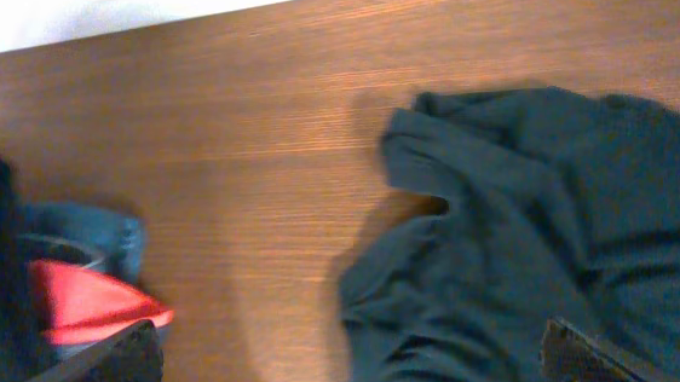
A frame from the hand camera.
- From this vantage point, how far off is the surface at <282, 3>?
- Measured from the camera, the surface at <282, 3> is 0.362 meters away.
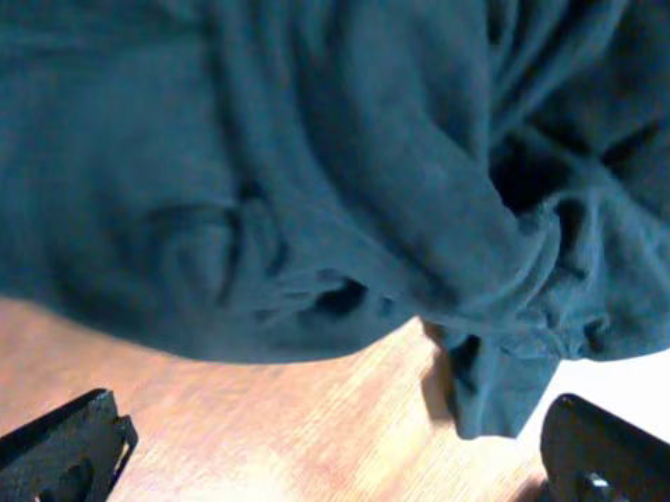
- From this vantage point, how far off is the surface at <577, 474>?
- Measured from the camera, the surface at <577, 474> is 0.084 meters away.
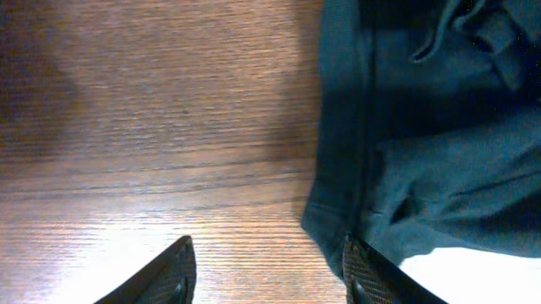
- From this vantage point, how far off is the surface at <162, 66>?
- Measured from the camera, the surface at <162, 66> is 0.127 meters away.
